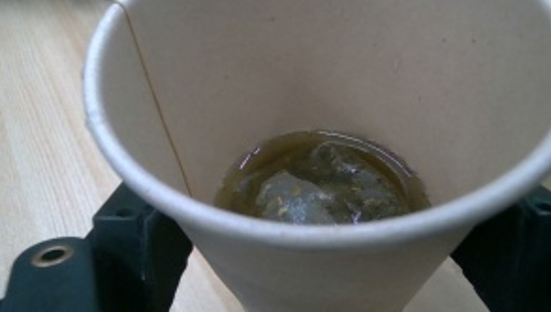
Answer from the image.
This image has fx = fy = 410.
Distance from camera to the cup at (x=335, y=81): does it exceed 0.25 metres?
No

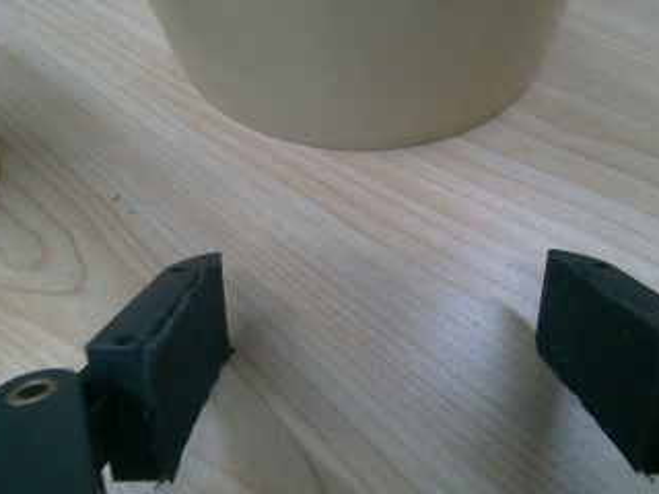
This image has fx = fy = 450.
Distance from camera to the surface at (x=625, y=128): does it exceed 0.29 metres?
No

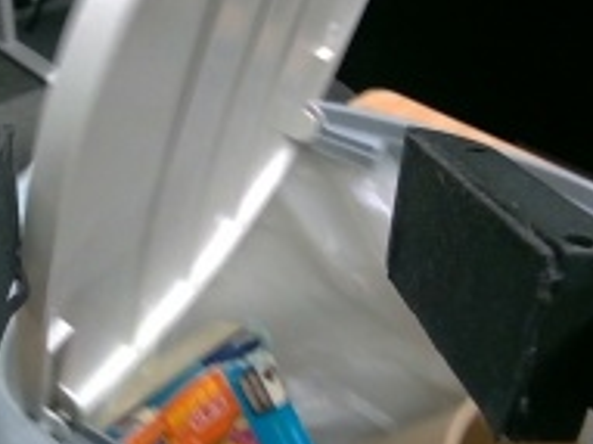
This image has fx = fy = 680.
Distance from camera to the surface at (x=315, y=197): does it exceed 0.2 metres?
Yes

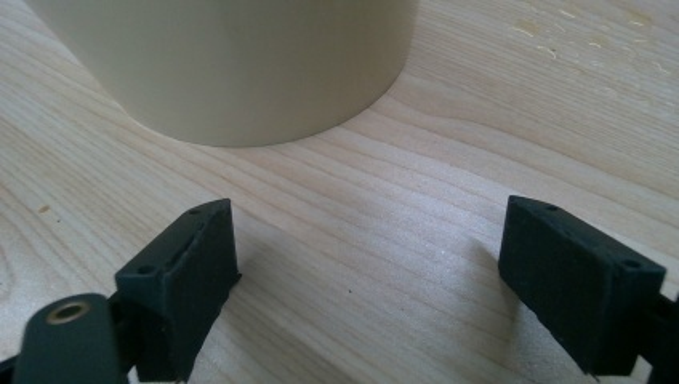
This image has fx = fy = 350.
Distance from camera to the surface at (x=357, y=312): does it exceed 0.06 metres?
Yes

